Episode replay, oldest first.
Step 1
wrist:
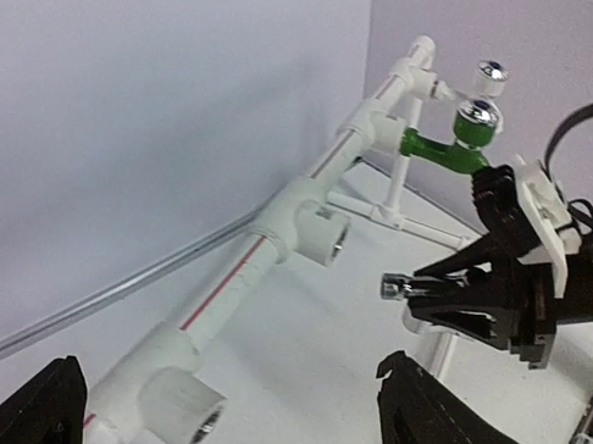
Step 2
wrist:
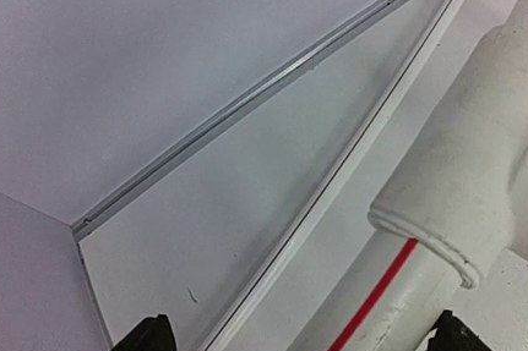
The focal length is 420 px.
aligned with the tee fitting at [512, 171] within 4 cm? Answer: no
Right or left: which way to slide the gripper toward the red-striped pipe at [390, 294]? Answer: right
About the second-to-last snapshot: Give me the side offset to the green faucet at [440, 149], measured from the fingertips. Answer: 18.1 cm right
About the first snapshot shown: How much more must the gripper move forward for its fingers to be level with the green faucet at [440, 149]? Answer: 25.5 cm
